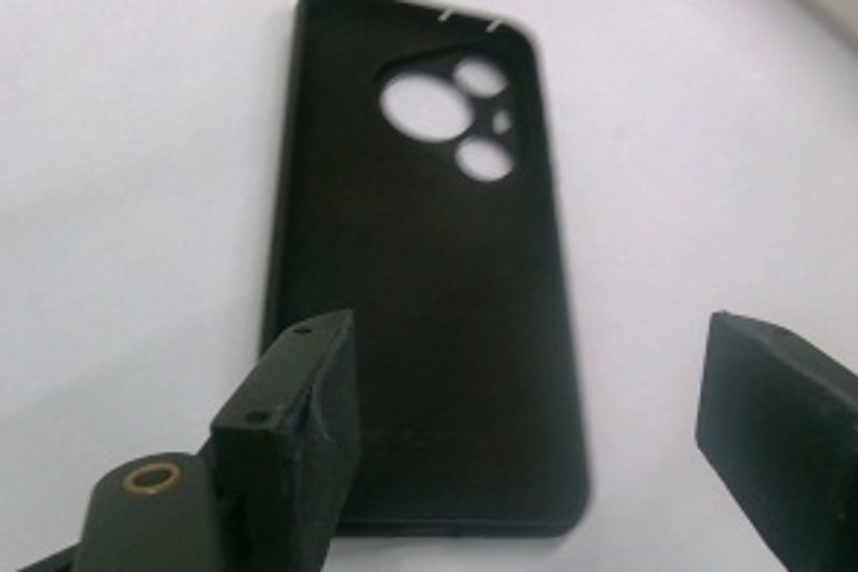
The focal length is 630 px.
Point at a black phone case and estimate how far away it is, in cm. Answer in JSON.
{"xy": [412, 243], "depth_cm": 17.4}
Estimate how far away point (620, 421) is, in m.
0.170
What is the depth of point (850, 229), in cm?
23.6
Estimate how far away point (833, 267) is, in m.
0.224
